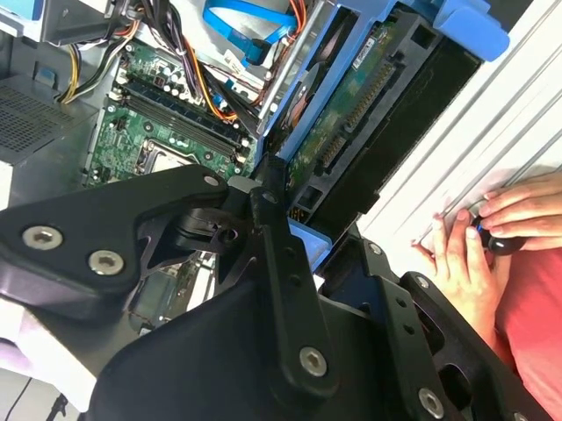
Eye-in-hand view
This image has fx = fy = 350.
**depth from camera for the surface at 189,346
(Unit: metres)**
Approximately 0.066 metres.

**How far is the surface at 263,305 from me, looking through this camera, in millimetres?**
Approximately 78 millimetres.

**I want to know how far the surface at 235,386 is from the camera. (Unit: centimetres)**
Approximately 6.4 centimetres.

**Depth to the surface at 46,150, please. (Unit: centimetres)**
Approximately 32.0 centimetres.

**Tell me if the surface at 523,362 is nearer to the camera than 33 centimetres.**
Nope.

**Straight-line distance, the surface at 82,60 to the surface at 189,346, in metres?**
Approximately 0.410 metres.

